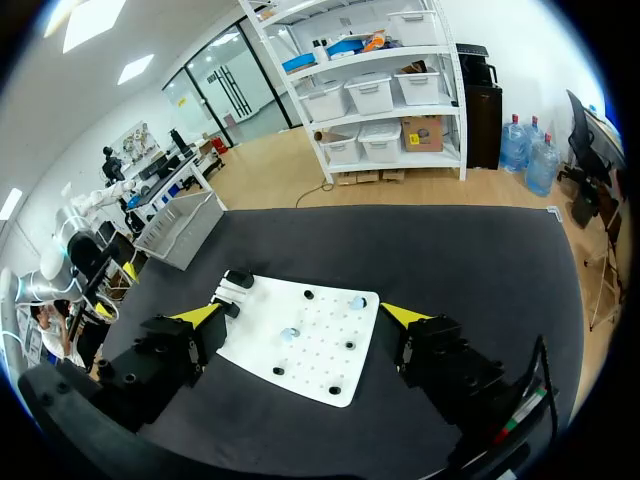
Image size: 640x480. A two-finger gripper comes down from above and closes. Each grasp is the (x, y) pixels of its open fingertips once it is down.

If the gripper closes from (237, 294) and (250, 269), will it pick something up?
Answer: Yes

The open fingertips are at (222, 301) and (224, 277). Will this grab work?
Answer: No

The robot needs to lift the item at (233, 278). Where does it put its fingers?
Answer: [[237, 299], [248, 265]]

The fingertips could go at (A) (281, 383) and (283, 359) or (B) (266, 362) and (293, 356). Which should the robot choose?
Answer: A

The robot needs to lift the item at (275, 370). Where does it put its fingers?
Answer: [[278, 382], [282, 360]]

